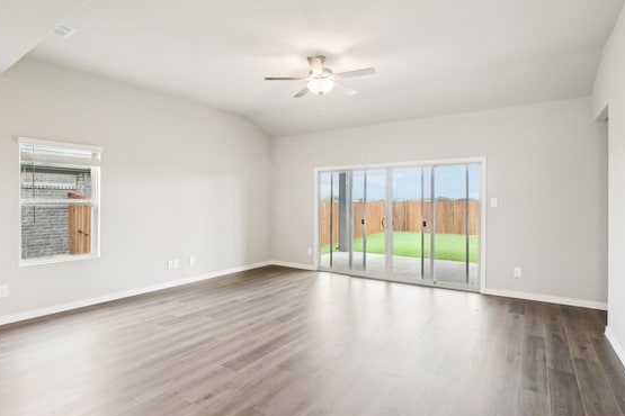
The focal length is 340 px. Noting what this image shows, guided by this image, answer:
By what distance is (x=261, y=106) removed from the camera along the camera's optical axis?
588 cm

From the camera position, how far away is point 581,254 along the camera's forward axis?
4525 mm

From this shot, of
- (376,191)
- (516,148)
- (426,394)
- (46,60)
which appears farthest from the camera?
(376,191)

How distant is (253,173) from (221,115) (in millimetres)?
1313

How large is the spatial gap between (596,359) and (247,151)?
5733mm

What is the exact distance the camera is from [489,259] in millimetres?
5127

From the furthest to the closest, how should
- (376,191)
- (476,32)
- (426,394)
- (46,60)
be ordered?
(376,191), (46,60), (476,32), (426,394)

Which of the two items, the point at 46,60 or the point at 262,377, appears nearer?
the point at 262,377

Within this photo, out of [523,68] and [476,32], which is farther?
[523,68]

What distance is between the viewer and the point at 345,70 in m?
4.24

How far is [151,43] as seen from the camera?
3.53 m

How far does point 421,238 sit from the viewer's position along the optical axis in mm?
5745

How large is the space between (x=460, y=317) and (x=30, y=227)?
5.12 metres

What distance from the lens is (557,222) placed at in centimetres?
466

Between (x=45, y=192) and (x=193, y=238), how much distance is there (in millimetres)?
2121

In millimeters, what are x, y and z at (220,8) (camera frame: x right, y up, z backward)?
(-782, 1693, -2887)

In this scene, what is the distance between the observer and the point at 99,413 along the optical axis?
7.07ft

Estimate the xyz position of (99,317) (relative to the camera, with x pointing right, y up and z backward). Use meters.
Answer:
(-2.44, -1.26, -3.93)

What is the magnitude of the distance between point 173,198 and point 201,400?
3668 mm

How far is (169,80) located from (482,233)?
4.96m

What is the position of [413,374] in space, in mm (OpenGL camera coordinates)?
(789, -1303, -2715)

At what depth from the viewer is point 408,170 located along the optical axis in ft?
19.3
